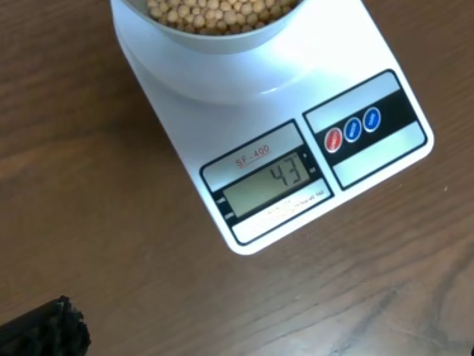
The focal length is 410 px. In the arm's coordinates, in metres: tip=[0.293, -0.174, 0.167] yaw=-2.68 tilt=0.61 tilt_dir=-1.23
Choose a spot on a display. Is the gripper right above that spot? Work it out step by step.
Display: at (284, 175)
Where the gripper would land: (258, 276)
Offset right in the picture ≈ 0.015 m
Offset up in the picture ≈ 0.063 m
Picture right, in the arm's axes = (cos(yaw), sin(yaw)) = (cos(-2.68), sin(-2.68)) = (-0.895, -0.445)
Picture up, in the arm's axes = (-sin(yaw), cos(yaw)) = (0.445, -0.895)
Move = offset right × picture right + offset up × picture up = 0.015 × (-0.895, -0.445) + 0.063 × (0.445, -0.895) = (0.015, -0.063) m
Target = tip + move = (0.293, -0.174) + (0.015, -0.063) = (0.308, -0.237) m
Distance to move = √(0.015² + (-0.063)²) = 0.065 m
Lined up (within 0.02 m)? 0.065 ≥ 0.02, so no
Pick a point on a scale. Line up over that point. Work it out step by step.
Scale: at (293, 119)
Where the gripper would land: (258, 276)
Offset right in the picture ≈ 0.020 m
Offset up in the picture ≈ 0.098 m
Picture right, in the arm's axes = (cos(yaw), sin(yaw)) = (cos(-2.68), sin(-2.68)) = (-0.895, -0.445)
Picture up, in the arm's axes = (-sin(yaw), cos(yaw)) = (0.445, -0.895)
Move = offset right × picture right + offset up × picture up = 0.020 × (-0.895, -0.445) + 0.098 × (0.445, -0.895) = (0.026, -0.097) m
Target = tip + move = (0.293, -0.174) + (0.026, -0.097) = (0.319, -0.271) m
Distance to move = √(0.026² + (-0.097)²) = 0.100 m
Lined up before the move (within 0.02 m)? 0.100 ≥ 0.02, so no
